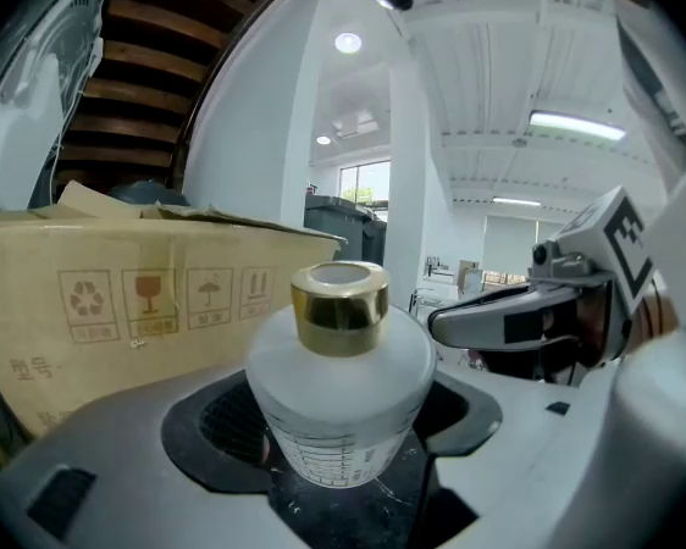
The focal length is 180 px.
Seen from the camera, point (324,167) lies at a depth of 746 cm.
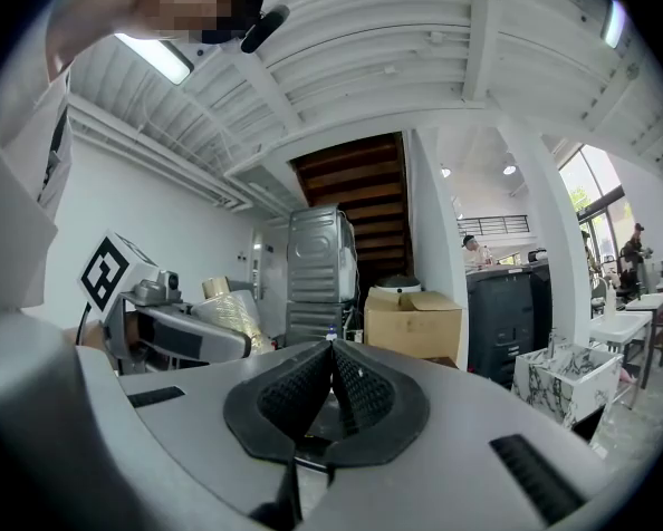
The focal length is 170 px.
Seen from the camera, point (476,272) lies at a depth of 106 cm.
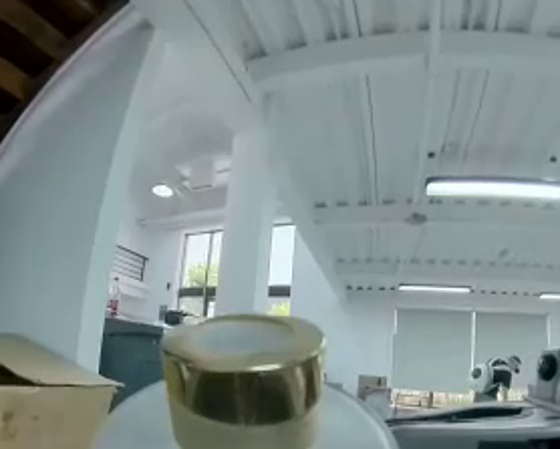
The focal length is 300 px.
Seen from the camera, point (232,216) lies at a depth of 185 cm.
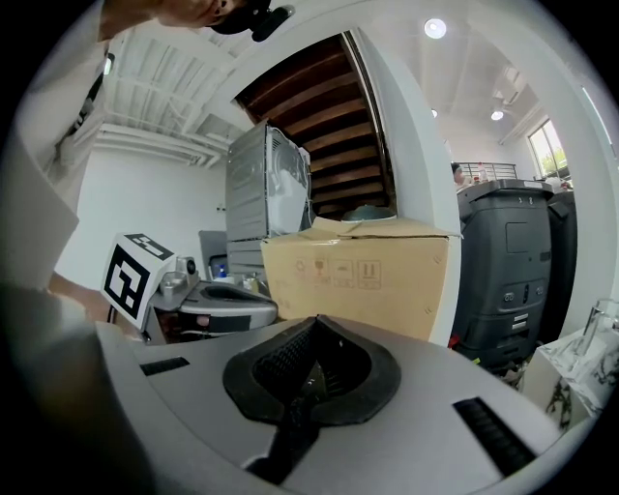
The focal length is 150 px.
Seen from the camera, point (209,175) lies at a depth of 211 cm.
